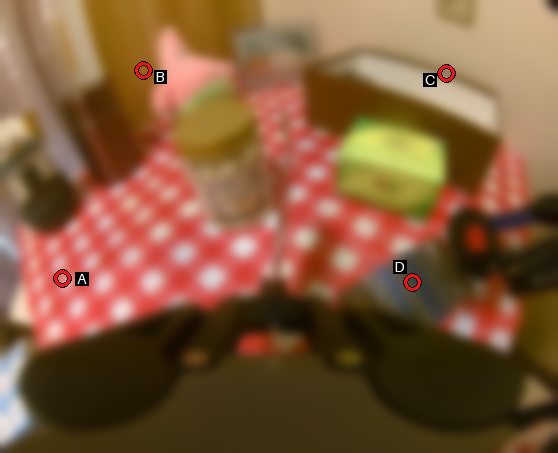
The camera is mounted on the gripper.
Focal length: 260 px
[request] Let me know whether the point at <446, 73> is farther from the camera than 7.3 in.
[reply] yes
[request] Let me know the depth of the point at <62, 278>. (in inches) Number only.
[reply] 11.4
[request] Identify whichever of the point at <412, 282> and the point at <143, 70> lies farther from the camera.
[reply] point at <143, 70>
